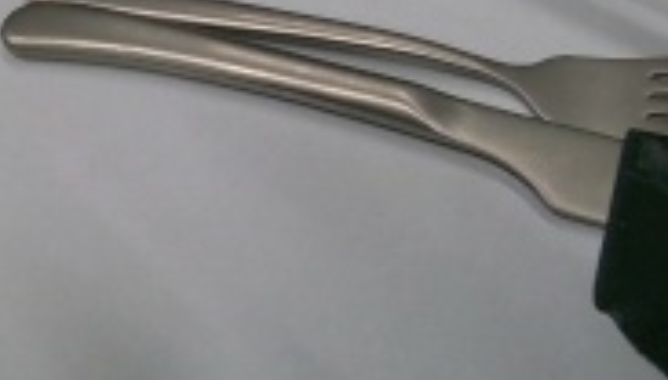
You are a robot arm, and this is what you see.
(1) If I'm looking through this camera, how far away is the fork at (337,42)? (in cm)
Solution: Approximately 19.2 centimetres
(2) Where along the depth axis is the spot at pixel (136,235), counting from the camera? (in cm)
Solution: Approximately 16.3 centimetres
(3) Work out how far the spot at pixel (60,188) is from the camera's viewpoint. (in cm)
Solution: Approximately 16.9 centimetres
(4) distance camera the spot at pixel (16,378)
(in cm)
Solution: Approximately 14.5 centimetres
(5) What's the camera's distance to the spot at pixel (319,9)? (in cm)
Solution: Approximately 20.2 centimetres
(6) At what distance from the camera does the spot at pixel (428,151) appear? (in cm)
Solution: Approximately 17.7 centimetres
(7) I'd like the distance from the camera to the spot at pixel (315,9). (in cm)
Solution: Approximately 20.2 centimetres
